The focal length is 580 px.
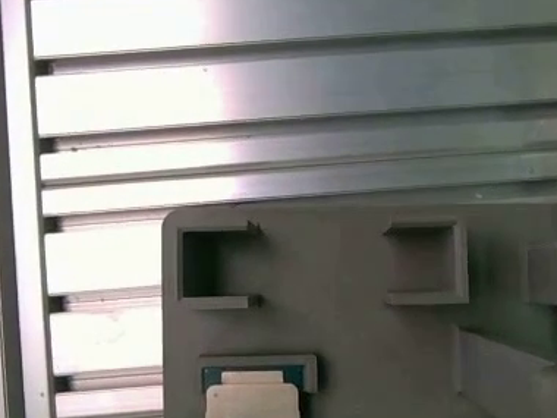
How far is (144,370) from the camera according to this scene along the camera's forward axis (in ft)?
0.956

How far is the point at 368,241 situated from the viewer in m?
0.284

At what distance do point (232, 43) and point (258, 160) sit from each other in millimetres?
62

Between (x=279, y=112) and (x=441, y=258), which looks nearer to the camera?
(x=441, y=258)

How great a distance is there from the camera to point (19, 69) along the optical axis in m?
0.314

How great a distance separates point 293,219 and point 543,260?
119 millimetres

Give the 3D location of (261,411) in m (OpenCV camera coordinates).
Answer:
(-0.008, 0.093, 0.263)

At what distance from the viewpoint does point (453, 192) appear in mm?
290

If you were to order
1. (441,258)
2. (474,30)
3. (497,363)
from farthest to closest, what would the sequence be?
(474,30) → (441,258) → (497,363)

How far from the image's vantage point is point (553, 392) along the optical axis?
14.0 centimetres

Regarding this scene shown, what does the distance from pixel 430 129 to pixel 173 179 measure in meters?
0.132

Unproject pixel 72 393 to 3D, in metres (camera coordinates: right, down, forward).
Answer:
(-0.102, 0.092, 0.293)

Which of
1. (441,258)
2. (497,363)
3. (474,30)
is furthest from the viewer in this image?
(474,30)

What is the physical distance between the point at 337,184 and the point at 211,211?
6.4 centimetres

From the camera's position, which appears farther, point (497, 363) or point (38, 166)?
point (38, 166)

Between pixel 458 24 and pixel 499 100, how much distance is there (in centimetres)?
4.5

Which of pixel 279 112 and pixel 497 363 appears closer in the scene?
pixel 497 363

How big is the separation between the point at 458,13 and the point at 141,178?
182 mm

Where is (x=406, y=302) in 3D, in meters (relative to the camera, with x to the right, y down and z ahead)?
(0.054, 0.040, 0.241)

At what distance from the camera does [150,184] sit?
302 millimetres

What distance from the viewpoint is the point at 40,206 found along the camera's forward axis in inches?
12.08

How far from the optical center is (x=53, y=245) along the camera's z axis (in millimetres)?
302

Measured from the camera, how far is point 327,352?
0.279 metres
